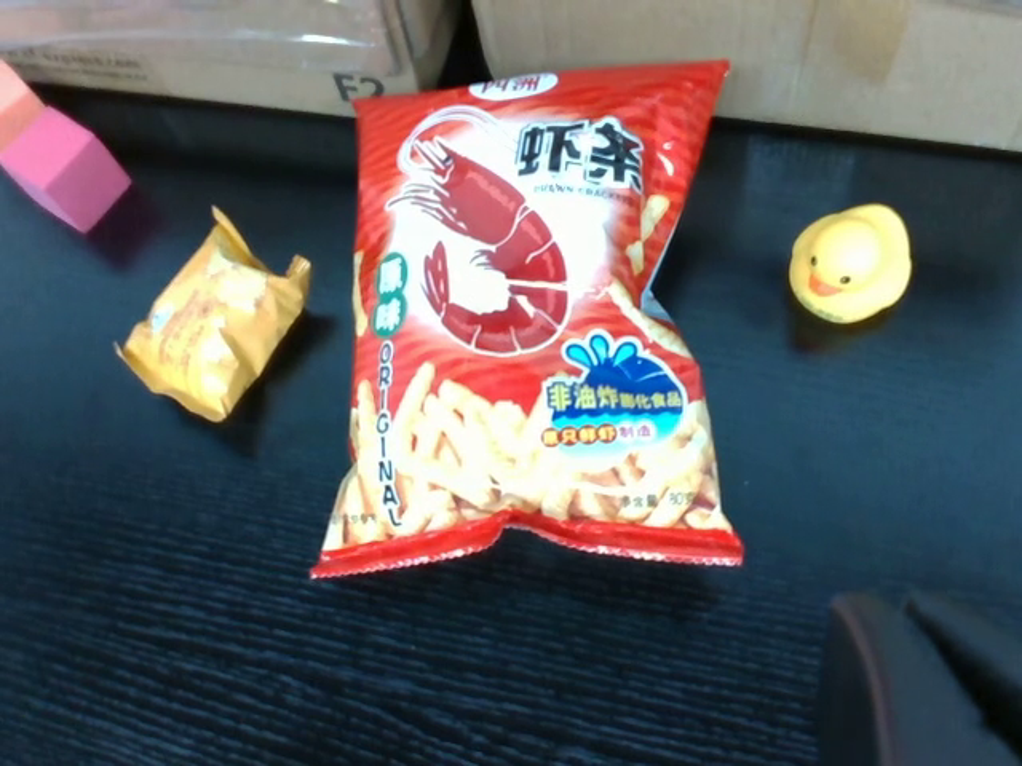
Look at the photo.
> How broad is the yellow rubber duck at column 850, row 272? (Unit: metres) Leave out the unit.
0.049
> How far is the red shrimp-chip bag at column 527, row 386 from where the picture was taken? (Unit: metres) Leave out the unit.
0.348
